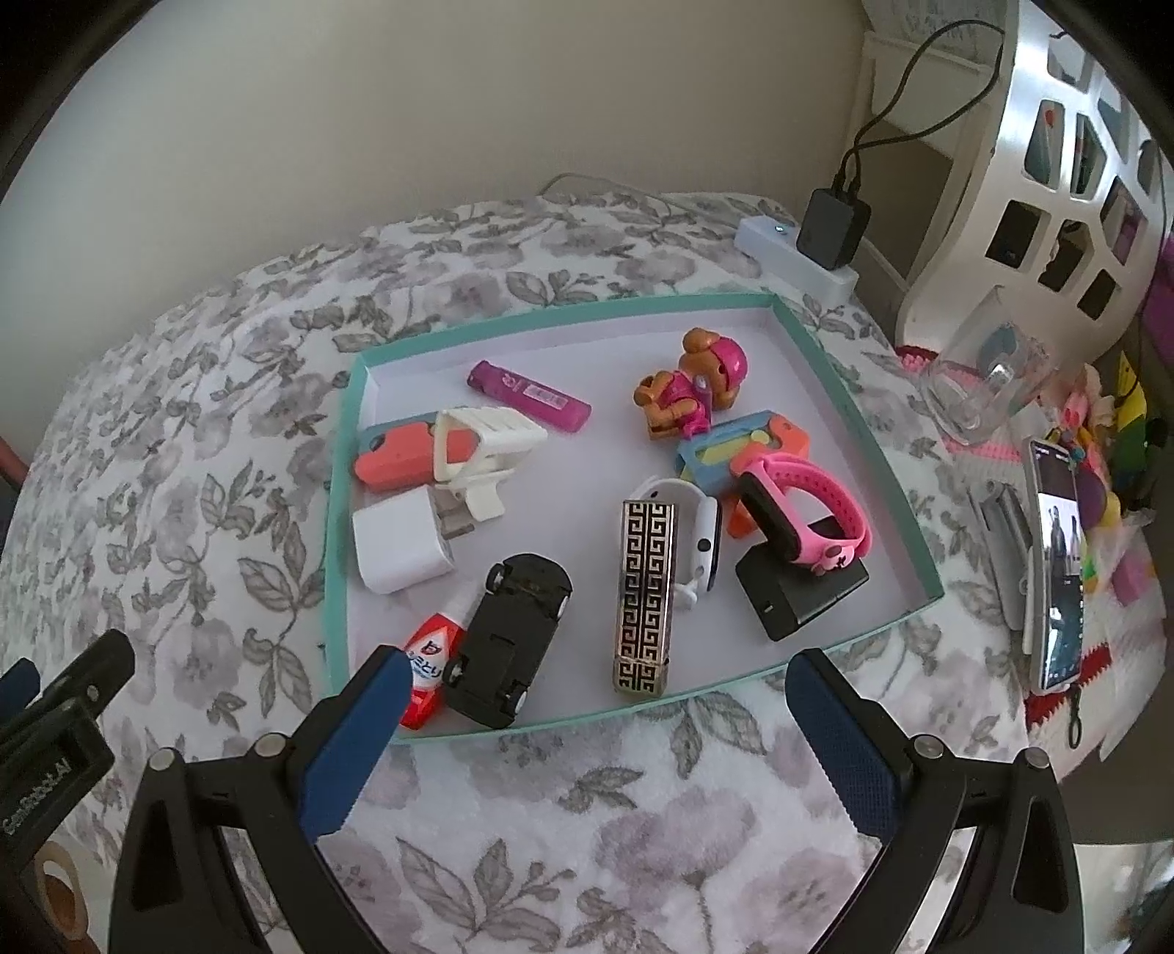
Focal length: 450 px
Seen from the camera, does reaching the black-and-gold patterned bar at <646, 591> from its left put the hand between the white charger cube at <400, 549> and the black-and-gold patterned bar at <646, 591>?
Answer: yes
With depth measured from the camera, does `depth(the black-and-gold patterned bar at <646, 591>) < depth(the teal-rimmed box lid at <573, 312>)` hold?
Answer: yes
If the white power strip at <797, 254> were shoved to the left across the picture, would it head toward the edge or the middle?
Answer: the middle
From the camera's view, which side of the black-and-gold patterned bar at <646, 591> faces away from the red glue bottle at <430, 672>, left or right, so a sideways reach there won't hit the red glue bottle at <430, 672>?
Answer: right
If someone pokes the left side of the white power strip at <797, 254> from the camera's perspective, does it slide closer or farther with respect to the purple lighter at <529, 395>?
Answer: farther
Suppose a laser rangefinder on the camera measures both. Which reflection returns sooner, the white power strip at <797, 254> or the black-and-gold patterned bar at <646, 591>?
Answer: the black-and-gold patterned bar
